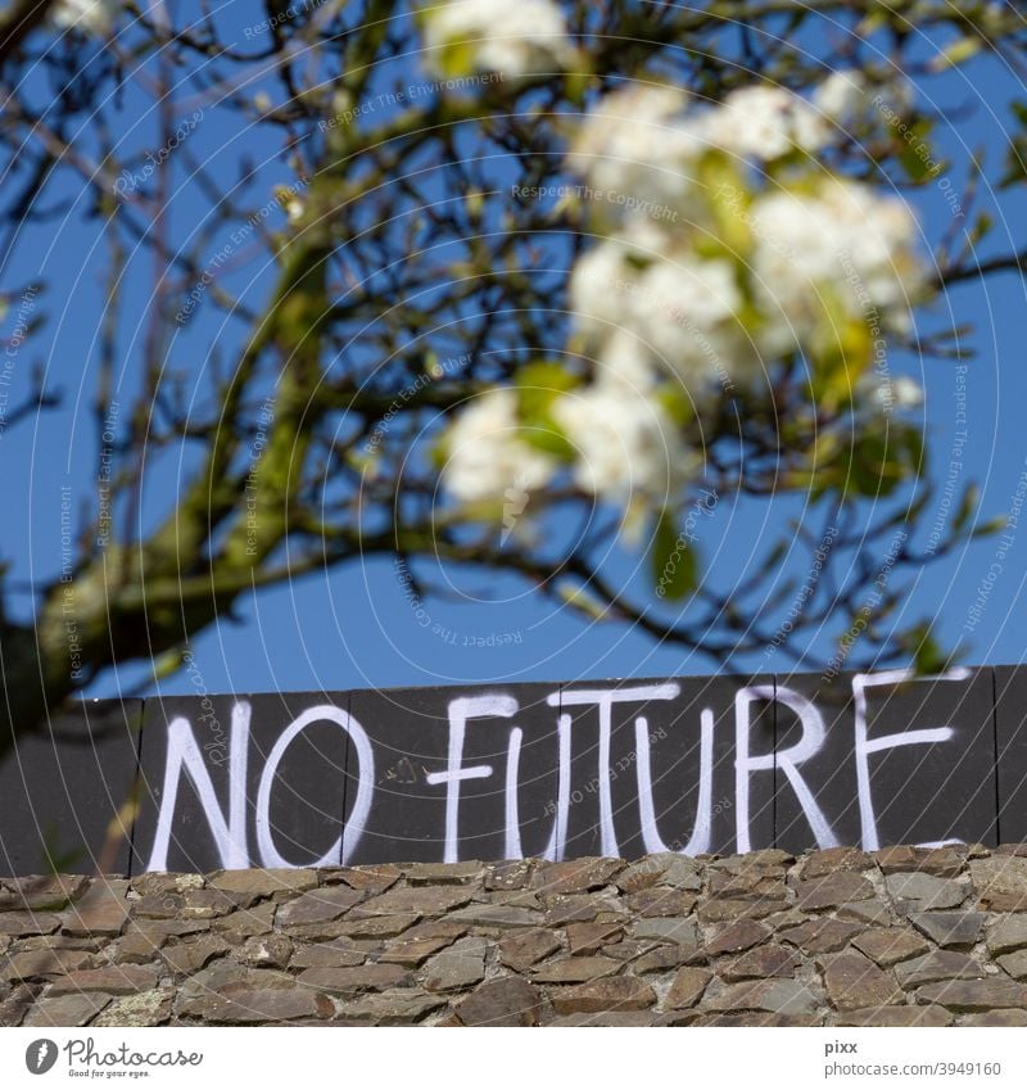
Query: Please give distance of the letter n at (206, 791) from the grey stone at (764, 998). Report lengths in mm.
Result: about 1174 mm
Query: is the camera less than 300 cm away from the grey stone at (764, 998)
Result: nope
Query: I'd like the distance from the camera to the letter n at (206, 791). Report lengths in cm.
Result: about 491.2 cm
